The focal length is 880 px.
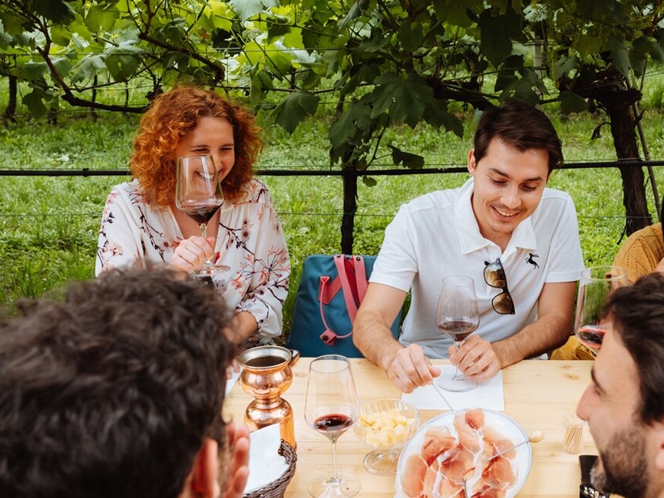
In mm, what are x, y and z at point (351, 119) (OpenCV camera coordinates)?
(74, -475, 3235)

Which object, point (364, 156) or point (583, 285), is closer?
point (583, 285)

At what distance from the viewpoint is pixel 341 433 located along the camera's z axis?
1668mm

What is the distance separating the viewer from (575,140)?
795 centimetres

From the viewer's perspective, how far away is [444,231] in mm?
2776

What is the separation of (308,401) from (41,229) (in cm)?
530

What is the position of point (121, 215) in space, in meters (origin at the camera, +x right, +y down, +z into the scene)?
(-0.65, -0.11, 2.83)

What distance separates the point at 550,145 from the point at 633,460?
146cm

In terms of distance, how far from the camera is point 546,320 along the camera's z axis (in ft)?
8.42

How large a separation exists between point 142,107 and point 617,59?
2.01m

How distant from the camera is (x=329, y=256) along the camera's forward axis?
2945 millimetres

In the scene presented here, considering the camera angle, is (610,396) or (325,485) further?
(325,485)

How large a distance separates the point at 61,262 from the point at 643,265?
4.12 m

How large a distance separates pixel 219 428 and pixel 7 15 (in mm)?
2696

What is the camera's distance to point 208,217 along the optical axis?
2.35 meters

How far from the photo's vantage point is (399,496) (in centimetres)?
163

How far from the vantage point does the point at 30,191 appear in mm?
7339

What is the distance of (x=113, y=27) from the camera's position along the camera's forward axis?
143 inches

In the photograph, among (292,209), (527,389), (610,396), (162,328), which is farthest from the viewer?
(292,209)

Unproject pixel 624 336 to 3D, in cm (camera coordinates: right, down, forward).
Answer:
(43, 13, 127)

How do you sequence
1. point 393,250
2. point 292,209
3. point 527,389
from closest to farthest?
point 527,389 < point 393,250 < point 292,209

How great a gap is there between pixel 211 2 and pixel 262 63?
309mm

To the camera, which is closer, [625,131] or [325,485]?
[325,485]
